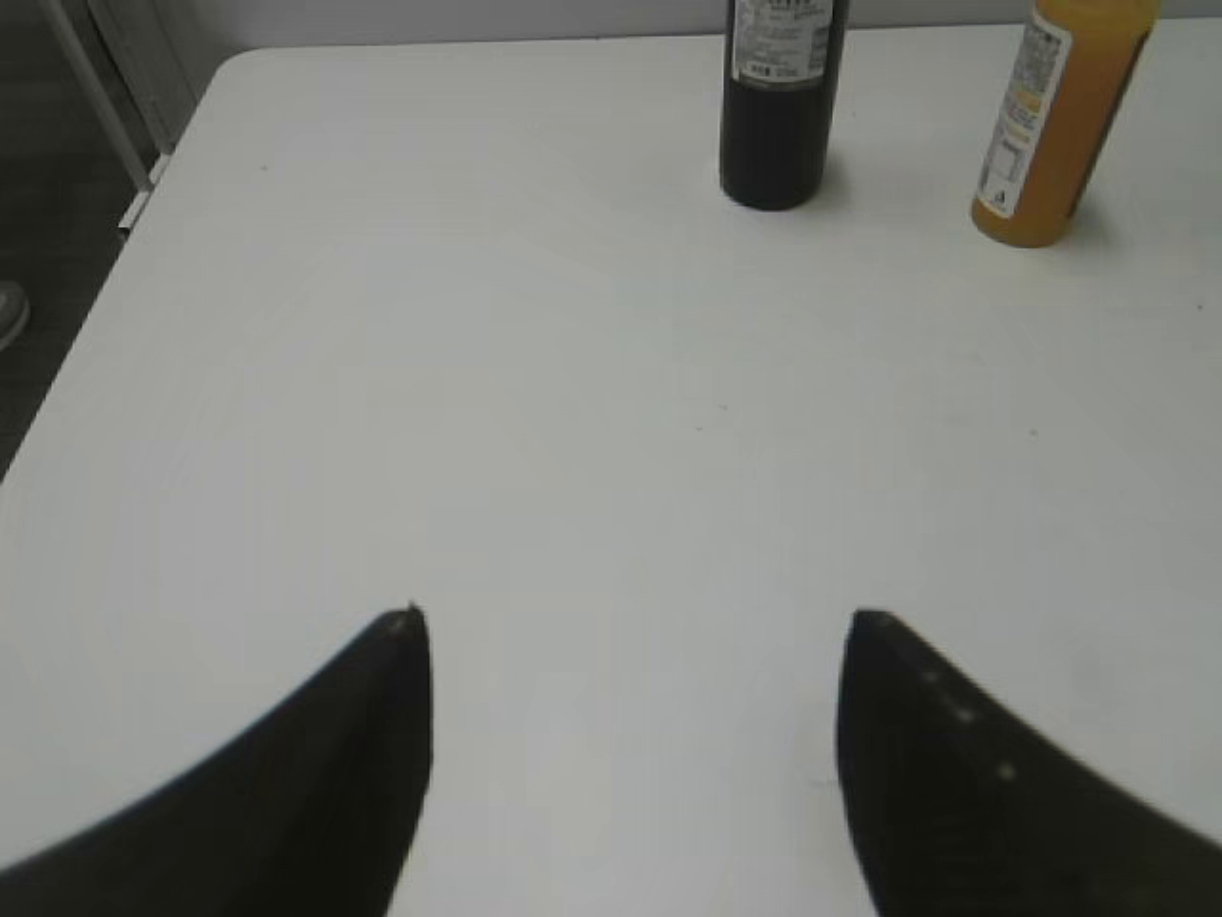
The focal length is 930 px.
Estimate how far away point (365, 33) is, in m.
0.615
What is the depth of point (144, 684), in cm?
33.5
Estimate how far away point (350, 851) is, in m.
0.091
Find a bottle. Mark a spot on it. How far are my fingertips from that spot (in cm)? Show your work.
Where the fingertips would meet: pixel (633, 685), depth: about 12.0 cm
Bottle: pixel (1079, 48), depth: about 38.6 cm
Ahead = object depth - fingertip depth = 38.6 - 12.0 = 26.6 cm
Right of the fingertips: about 18.7 cm
Down from the fingertips: about -18.9 cm
Straight-line distance = sqrt(ahead^2 + right^2 + down^2) = sqrt(26.6^2 + 18.7^2 + (-18.9)^2) = 37.6 cm
